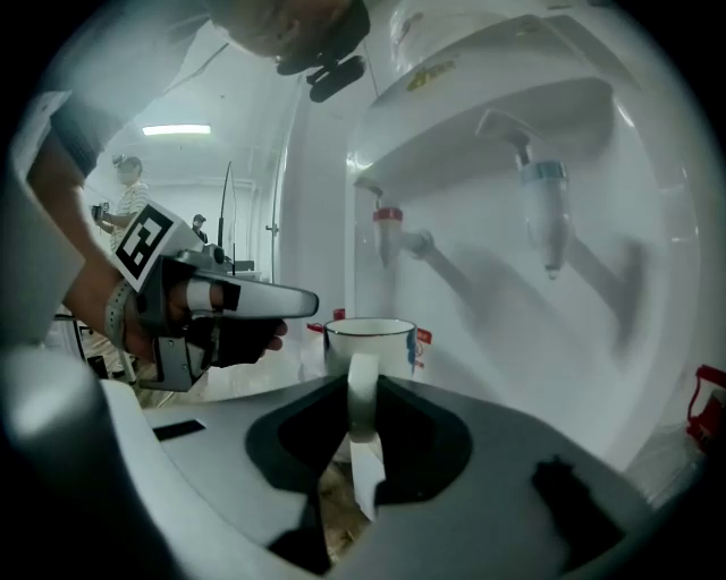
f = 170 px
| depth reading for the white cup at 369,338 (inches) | 4.3 |
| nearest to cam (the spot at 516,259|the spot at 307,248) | spot at 516,259 |
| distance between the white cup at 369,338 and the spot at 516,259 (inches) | 4.5 |
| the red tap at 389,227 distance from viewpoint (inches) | 5.0 |
